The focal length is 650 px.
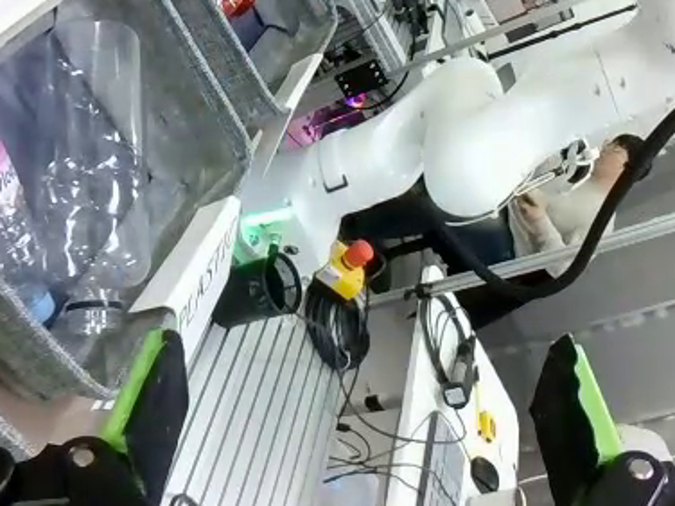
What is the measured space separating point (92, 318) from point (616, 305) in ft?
10.10

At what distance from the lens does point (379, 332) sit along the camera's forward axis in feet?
3.97

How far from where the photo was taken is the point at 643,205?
3392 mm

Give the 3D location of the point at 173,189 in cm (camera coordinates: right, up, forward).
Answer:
(-15.0, 5.7, 58.0)

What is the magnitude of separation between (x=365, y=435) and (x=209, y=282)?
2.084 feet

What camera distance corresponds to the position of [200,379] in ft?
2.59

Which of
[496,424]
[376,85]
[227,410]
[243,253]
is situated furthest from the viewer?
[376,85]

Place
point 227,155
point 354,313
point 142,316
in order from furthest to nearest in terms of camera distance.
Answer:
point 354,313 → point 227,155 → point 142,316

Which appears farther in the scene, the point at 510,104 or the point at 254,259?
the point at 254,259

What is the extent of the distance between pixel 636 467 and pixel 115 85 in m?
0.53

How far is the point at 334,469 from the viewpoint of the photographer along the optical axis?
0.99 metres

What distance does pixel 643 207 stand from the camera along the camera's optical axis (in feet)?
11.09

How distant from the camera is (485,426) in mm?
1342

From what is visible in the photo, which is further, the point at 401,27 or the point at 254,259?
the point at 401,27

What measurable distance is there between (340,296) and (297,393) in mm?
196

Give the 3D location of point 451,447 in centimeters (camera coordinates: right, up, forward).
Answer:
(20.6, -35.4, 113.2)

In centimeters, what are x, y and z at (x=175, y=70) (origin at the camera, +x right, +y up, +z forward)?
(-14.0, 15.5, 53.0)

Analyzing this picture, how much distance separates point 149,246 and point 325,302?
1.826ft

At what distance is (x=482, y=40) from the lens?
2.62 meters

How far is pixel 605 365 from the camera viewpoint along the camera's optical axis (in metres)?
2.92

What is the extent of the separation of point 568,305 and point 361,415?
244.6 cm

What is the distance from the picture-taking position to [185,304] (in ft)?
1.49

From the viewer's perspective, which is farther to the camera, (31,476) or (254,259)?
(254,259)
